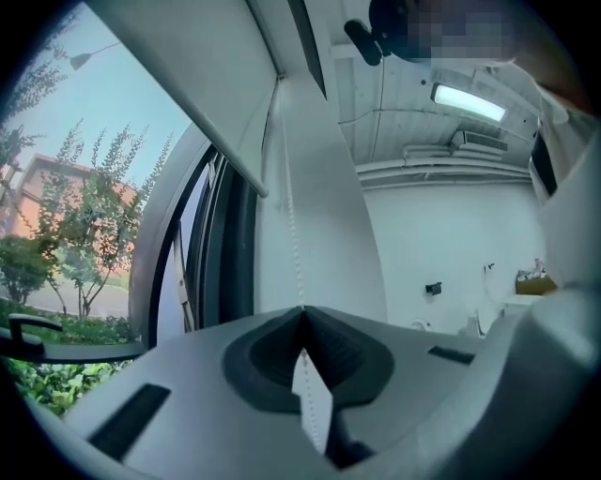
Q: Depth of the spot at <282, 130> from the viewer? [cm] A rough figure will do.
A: 38 cm
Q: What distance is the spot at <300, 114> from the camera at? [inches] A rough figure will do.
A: 15 in
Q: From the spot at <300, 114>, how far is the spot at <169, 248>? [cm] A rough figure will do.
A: 55 cm
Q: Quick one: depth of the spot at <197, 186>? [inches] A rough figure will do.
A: 12 in
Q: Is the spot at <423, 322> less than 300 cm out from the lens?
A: Yes
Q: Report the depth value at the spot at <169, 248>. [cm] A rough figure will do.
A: 26 cm
